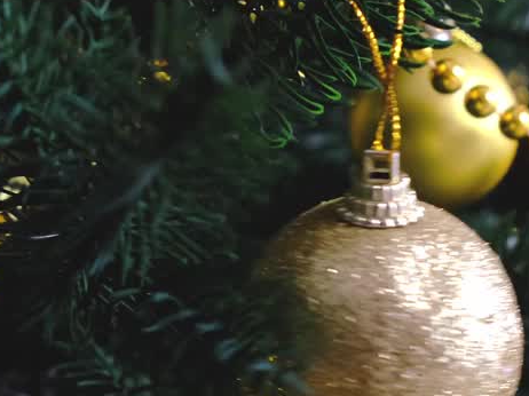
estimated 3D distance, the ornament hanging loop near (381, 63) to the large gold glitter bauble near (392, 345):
6.2cm
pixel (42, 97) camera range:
27.0cm
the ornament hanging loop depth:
28.9cm
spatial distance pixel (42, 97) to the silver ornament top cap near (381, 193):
7.2cm
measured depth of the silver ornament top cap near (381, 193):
29.0cm
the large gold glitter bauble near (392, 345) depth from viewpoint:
27.4cm
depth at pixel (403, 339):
27.4cm
